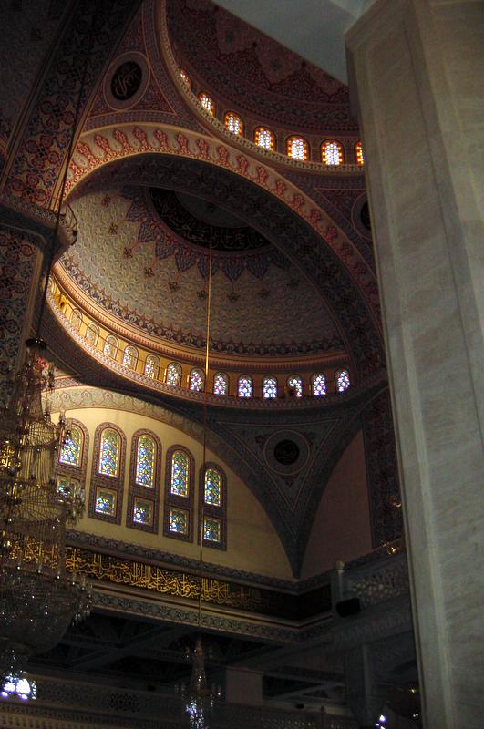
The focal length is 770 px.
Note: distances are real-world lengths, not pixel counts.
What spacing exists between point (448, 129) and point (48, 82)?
5433 mm

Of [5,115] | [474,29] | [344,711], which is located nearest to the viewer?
[474,29]

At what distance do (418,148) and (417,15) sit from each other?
0.54 meters

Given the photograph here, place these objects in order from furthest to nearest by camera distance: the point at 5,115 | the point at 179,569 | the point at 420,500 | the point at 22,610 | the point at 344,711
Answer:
the point at 344,711
the point at 179,569
the point at 5,115
the point at 22,610
the point at 420,500

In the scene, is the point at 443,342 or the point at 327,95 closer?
the point at 443,342

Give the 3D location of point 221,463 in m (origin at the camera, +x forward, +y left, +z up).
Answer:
(11.02, 0.30, -1.41)

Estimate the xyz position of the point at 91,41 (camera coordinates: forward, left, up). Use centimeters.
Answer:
(687, 134, 287)

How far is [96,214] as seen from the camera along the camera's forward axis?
1031 cm

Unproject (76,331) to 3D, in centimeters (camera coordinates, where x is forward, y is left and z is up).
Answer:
(973, 209, 42)

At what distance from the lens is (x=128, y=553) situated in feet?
30.0

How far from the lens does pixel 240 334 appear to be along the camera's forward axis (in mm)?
11789

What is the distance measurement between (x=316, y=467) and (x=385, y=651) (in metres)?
4.38

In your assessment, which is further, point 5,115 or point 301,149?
point 301,149

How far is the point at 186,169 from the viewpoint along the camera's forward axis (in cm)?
891

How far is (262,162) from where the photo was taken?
31.0 feet

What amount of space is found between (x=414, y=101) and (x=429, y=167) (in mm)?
299

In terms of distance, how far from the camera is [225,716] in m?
9.73

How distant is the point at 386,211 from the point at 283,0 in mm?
1076

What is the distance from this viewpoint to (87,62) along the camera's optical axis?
696 cm

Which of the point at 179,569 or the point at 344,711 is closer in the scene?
the point at 179,569

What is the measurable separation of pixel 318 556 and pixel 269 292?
3.96 m

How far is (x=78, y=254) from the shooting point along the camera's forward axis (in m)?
10.2

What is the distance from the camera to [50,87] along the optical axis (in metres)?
6.88
